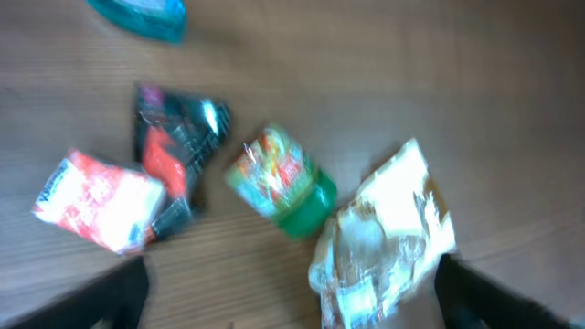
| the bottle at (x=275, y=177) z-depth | 9.3 in |
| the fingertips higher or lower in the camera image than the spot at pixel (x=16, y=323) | higher |
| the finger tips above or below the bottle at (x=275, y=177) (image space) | below |
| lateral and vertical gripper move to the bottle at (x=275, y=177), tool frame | 0.5 in left, then 1.6 in down |
